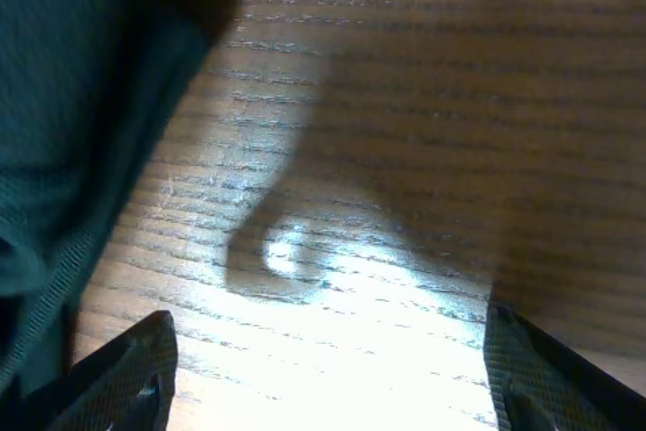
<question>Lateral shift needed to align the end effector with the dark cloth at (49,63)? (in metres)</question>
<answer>My estimate is 0.051 metres left.</answer>
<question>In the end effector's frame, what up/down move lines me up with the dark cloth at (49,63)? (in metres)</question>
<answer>Go 0.058 metres up.</answer>
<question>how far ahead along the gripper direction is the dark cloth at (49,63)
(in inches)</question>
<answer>0.4 inches ahead.</answer>
